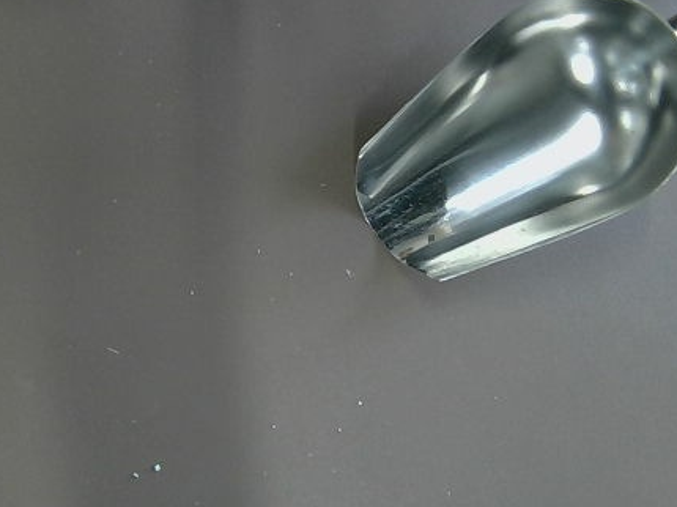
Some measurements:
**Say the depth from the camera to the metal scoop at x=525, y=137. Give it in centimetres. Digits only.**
32.3

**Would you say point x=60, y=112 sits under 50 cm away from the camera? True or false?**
True.

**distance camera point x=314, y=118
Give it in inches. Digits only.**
13.4

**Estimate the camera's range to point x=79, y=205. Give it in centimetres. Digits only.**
34.0

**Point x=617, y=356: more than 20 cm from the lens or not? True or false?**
True.

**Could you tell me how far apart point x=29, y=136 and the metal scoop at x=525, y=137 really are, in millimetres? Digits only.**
228

